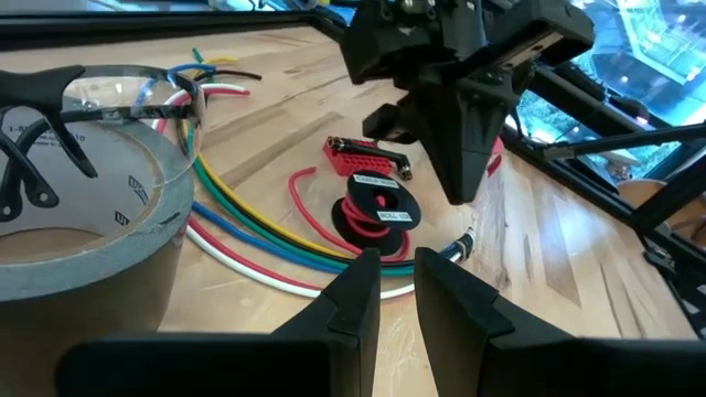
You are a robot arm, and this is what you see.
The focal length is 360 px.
Seen from the camera, the small red block at pixel 364,159 lies at a depth of 14.3 inches.
Of the two, pixel 645,33 and pixel 135,194, the farther is pixel 645,33.
The z-distance from the camera to pixel 44,358 is 4.7 inches.
In this image, the depth of the small black-and-red coil at pixel 377,210 is roughly 10.7 inches.
Between pixel 607,272 and pixel 98,103, the greater distance from the camera belongs to pixel 607,272.
The estimated depth of pixel 656,42 from the camera is 107.0 inches.
